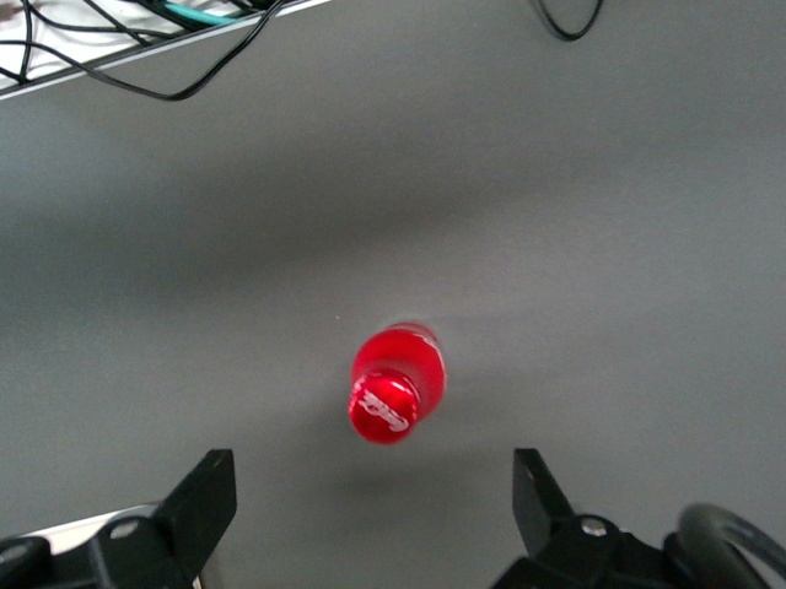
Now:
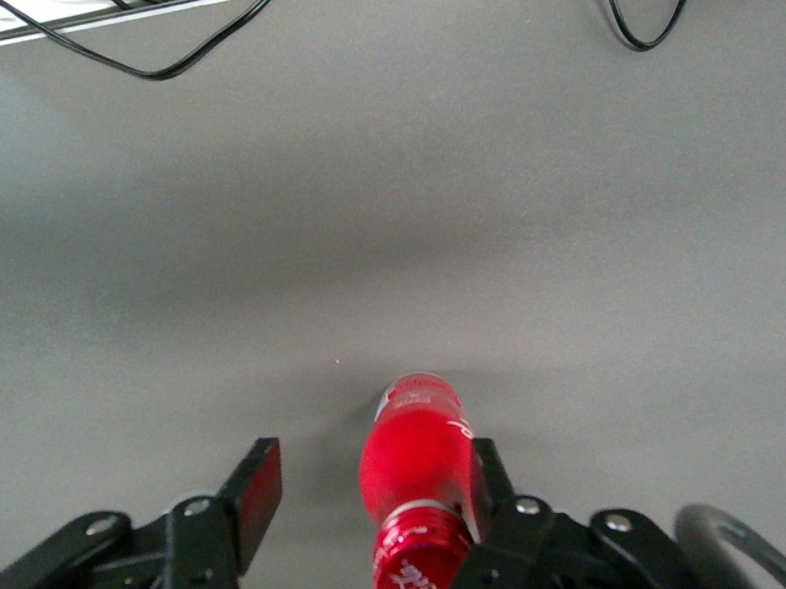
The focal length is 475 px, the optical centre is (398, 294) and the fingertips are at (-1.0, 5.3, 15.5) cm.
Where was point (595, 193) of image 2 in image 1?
[541, 162]
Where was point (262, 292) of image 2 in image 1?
[271, 266]
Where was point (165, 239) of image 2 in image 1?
[190, 230]
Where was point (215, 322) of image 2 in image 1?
[233, 293]
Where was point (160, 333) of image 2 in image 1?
[188, 307]
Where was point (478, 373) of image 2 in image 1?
[454, 318]
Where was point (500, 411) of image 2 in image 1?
[475, 349]
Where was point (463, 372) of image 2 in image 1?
[442, 318]
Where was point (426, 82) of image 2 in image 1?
[394, 83]
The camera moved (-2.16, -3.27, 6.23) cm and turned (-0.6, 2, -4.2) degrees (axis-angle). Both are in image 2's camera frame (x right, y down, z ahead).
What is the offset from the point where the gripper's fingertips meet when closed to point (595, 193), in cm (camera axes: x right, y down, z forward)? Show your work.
Match in image 1: (541, 162)
Lens distortion: small
With the camera's turn undone = (541, 162) rotated by (0.6, -2, 4.2) degrees = (533, 168)
Parallax in x = 533 - 595 = -62 px
Pixels from centre = 533 - 398 = 135 px
Depth = (focal length · move right - pixels from centre · move ahead) / parallax = (475 · (-2.16) - 135 · 6.23) / (-62) = (-1026 - 841.05) / (-62) = -1867.05 / (-62) = 30.1 cm
Right of the camera = (x - centre x) · depth / focal length = (595 - 398) · 30.1 / 475 = 12.5 cm
Down from the camera = (y - centre y) · depth / focal length = (193 - 294) · 30.1 / 475 = -6.4 cm
From the fingertips = (right, down, depth) - fingertips = (12.5, -6.4, 30.1) - (-1.0, 5.3, 15.5) = (13.5, -11.7, 14.6) cm
Between the fingers? no
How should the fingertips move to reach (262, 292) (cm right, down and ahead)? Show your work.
Match in image 1: (271, 266)
Lens distortion: small
With the camera's turn undone = (271, 266) rotated by (0.6, -2, 4.2) degrees = (256, 251)
Parallax in y = 251 - 292 = -41 px
Pixels from centre = 251 - 294 = -43 px
Depth = (focal length · move down - pixels from centre · move ahead) / parallax = (475 · (-3.27) - (-43) · 6.23) / (-41) = (-1553.25 - (-267.89)) / (-41) = -1285.36 / (-41) = 31.4 cm
Right of the camera = (x - centre x) · depth / focal length = (262 - 398) · 31.4 / 475 = -9.0 cm
Down from the camera = (y - centre y) · depth / focal length = (292 - 294) · 31.4 / 475 = -0.1 cm
From the fingertips = (right, down, depth) - fingertips = (-9.0, -0.1, 31.4) - (-1.0, 5.3, 15.5) = (-8.0, -5.4, 15.9) cm
Between the fingers? no
